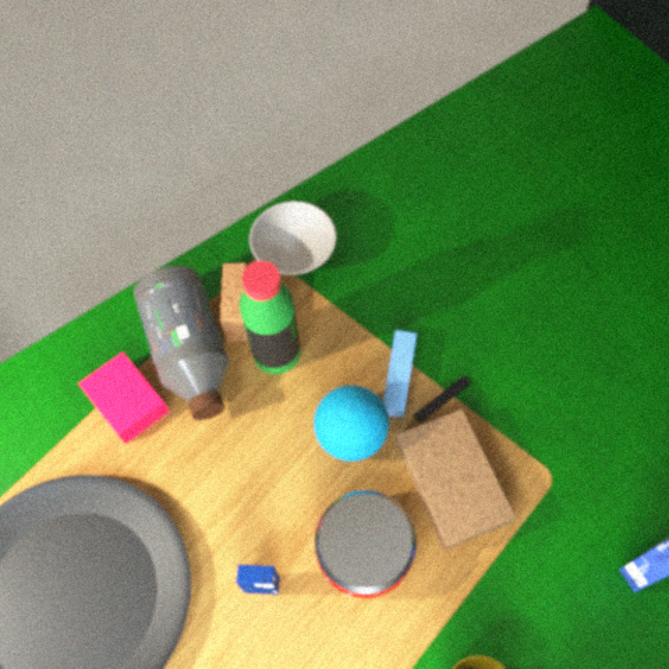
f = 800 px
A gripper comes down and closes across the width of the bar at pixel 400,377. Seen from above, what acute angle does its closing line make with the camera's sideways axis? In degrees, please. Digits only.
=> 14
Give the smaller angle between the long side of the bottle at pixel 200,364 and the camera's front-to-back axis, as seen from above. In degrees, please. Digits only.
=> 18
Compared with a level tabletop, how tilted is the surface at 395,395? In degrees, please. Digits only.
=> 0
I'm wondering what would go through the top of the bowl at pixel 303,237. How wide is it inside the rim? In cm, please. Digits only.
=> 8.2
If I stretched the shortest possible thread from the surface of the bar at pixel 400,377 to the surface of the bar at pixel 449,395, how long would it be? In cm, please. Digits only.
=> 0.8
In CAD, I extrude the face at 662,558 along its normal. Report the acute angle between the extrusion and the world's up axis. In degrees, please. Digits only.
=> 89
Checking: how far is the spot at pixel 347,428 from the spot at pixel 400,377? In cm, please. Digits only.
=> 9.4
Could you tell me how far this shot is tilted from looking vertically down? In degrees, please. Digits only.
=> 26
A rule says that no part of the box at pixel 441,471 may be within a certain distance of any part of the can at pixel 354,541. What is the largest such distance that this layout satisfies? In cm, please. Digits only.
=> 1.9
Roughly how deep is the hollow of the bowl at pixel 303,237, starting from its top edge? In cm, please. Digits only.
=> 3.4
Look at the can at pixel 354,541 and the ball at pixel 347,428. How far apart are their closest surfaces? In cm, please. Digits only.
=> 2.7
